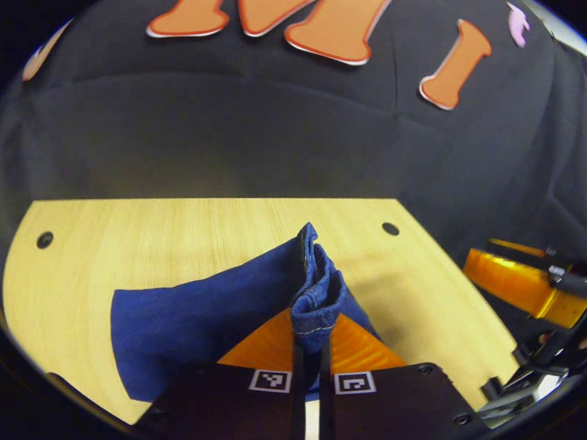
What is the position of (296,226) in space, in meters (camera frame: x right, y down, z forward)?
(0.005, 0.016, 0.510)

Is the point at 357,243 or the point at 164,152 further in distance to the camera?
the point at 357,243

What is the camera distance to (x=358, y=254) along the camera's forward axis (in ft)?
1.54

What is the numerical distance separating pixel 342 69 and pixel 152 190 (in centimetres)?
46.6

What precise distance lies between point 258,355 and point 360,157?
0.49 metres

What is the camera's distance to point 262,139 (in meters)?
0.40

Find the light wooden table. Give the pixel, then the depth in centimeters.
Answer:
(157, 237), 39.2 centimeters

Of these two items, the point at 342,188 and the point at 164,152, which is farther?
the point at 342,188

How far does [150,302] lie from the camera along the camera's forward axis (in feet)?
0.85

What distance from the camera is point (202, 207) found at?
19.29 inches

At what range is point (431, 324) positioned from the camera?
34.8 centimetres

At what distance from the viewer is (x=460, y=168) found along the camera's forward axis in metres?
0.48

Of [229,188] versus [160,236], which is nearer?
[160,236]

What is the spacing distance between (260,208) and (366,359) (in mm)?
479

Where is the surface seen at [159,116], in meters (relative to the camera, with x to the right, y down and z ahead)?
(-0.233, -0.195, 0.305)

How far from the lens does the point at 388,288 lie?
410 mm

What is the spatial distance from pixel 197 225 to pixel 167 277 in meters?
0.15

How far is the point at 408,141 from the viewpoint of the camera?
1.460 ft
